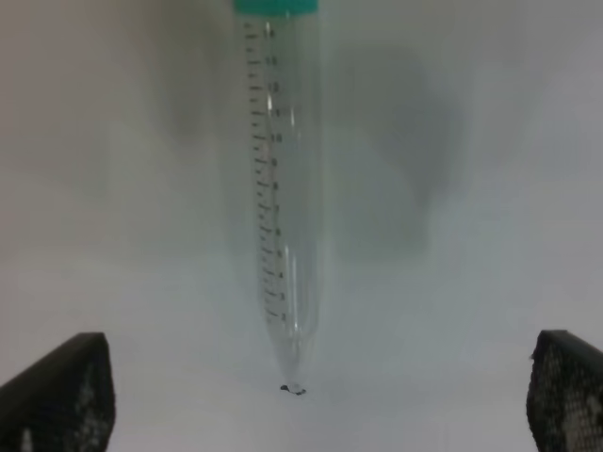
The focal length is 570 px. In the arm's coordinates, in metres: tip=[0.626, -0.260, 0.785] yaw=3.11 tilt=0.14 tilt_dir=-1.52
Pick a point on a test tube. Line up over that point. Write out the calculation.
Test tube: pixel (283, 187)
Where the gripper would land: (315, 280)
Offset right in the image: about -0.010 m
Offset up in the image: about 0.030 m
Image right, in the arm's axes = (cos(yaw), sin(yaw)) = (cos(3.11), sin(3.11)) = (-1.000, 0.032)
Image up, in the arm's axes = (-sin(yaw), cos(yaw)) = (-0.032, -1.000)
Move = offset right * image right + offset up * image up = -0.010 * (-1.000, 0.032) + 0.030 * (-0.032, -1.000) = (0.009, -0.030) m
Target = tip + move = (0.626, -0.260) + (0.009, -0.030) = (0.635, -0.290) m
Length of the move = sqrt(0.009^2 + (-0.030)^2) = 0.031 m
Already lined up (within 0.02 m)? 0.031 >= 0.02, so no
